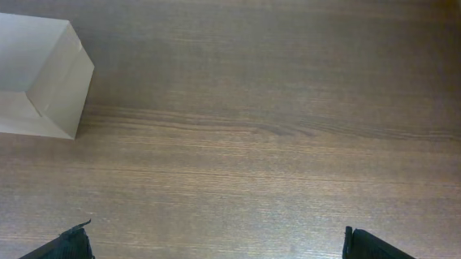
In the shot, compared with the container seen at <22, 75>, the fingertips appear lower.
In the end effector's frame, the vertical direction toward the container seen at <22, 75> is up.
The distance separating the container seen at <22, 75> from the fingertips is 0.318 meters.
